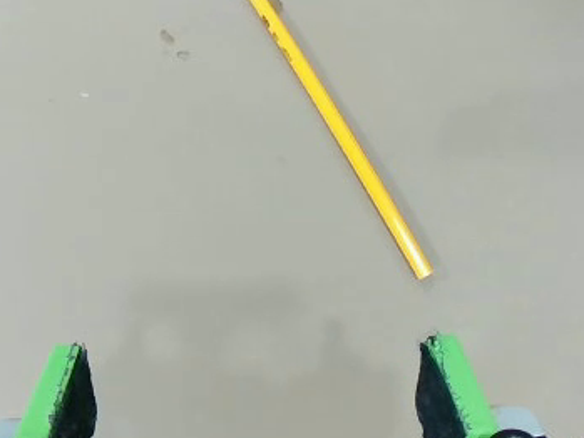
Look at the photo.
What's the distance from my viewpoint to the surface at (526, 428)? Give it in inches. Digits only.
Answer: 4.1
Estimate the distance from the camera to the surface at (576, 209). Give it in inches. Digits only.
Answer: 11.2
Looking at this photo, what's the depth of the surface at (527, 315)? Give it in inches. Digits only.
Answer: 11.1
